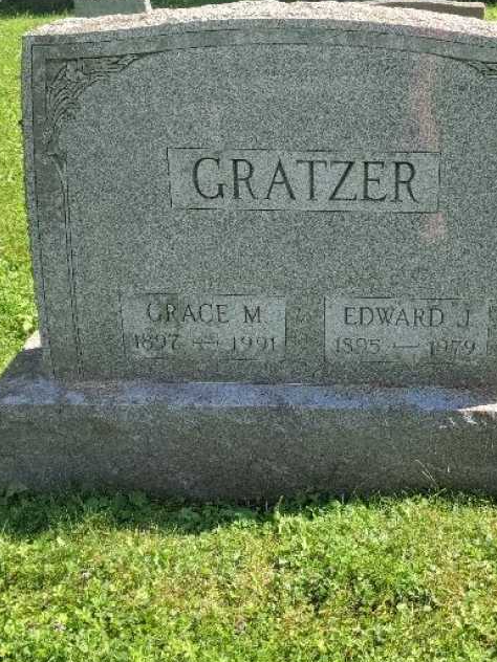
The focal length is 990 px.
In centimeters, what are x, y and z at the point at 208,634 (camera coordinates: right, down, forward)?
(-11, 85, 285)

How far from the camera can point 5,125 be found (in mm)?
7827

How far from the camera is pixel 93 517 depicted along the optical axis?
11.1 ft

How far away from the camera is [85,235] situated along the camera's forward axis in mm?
3367

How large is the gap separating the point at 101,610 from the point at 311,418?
93 centimetres

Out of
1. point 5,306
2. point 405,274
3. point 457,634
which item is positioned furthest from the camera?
point 5,306

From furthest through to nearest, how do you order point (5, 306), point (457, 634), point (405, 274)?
point (5, 306) → point (405, 274) → point (457, 634)

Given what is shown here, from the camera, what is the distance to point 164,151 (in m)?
3.22

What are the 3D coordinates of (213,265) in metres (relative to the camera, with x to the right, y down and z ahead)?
(-0.12, -0.22, 3.38)

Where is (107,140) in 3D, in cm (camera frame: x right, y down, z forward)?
(-46, -62, 323)

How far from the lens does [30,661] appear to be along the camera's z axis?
2796 millimetres

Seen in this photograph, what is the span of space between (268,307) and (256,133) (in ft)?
1.98

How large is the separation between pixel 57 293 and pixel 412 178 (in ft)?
4.20

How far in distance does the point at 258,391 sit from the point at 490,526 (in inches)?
35.4

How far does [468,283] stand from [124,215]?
1.18 m

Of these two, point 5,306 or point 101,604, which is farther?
point 5,306

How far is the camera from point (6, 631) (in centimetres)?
287

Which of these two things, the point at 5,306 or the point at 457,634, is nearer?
the point at 457,634

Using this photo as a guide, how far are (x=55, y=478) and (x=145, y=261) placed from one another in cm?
85

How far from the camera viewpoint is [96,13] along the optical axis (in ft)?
30.4

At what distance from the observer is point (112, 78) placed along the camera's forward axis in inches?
124

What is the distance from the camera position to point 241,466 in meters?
3.50

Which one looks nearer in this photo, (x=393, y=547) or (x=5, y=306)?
(x=393, y=547)
